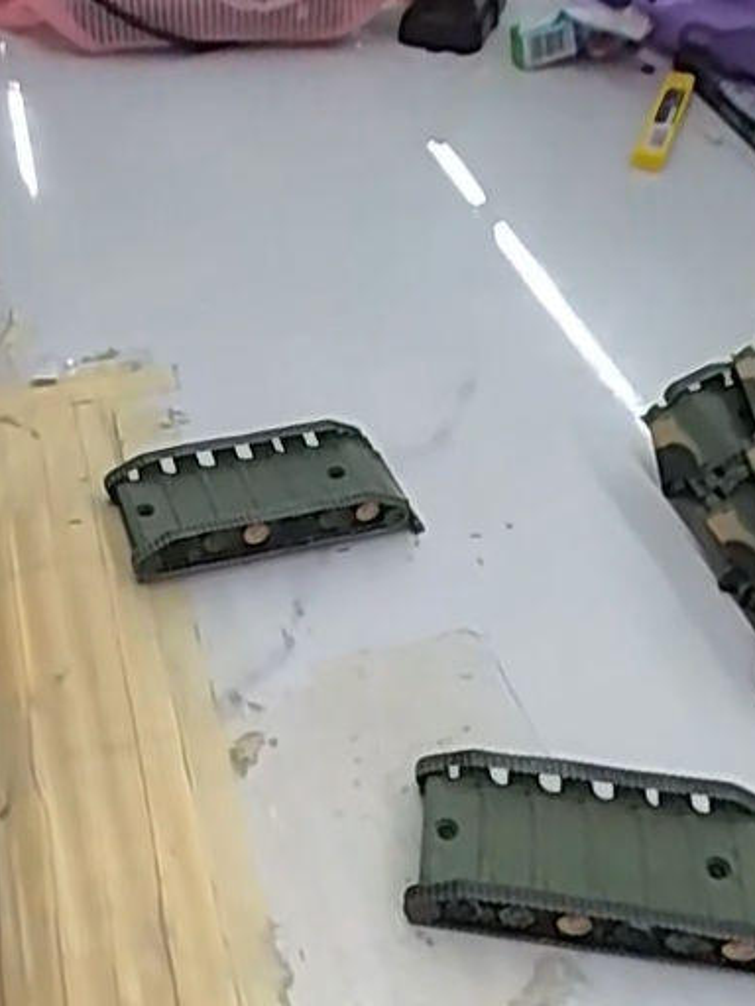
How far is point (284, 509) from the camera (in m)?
0.372
